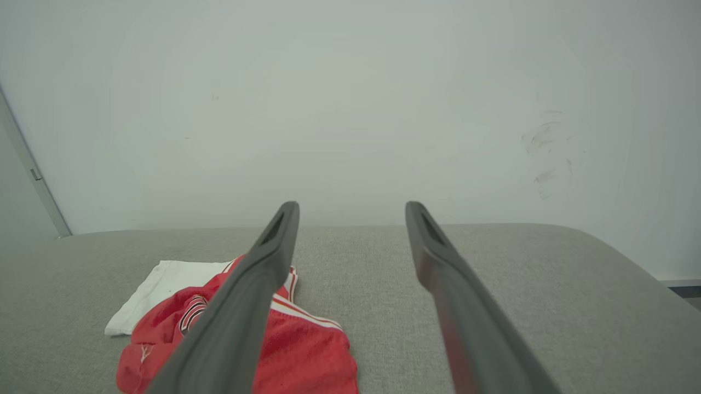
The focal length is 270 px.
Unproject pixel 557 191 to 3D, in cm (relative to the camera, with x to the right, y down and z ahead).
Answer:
(48.5, -0.8, 61.2)

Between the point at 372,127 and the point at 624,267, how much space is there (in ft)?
1.596

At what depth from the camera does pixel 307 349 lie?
0.218 metres

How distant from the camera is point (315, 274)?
0.357 meters

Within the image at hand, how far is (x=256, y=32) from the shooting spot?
1.875ft

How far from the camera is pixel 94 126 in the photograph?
703 millimetres

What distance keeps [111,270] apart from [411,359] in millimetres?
458

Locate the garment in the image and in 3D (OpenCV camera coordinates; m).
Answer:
[306,350], at (-0.035, 0.128, 0.217)

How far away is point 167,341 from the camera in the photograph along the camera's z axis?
0.234m

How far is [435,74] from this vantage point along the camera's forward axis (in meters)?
0.558

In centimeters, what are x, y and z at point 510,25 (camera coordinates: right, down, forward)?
(31.6, -33.3, 51.1)

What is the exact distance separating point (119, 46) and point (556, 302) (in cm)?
97.5

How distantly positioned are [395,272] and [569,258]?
245 mm

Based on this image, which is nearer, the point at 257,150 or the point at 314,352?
the point at 314,352

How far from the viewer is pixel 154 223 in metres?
0.793

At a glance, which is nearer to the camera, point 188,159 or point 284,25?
point 284,25

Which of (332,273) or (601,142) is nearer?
(332,273)

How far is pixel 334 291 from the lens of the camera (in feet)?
1.062
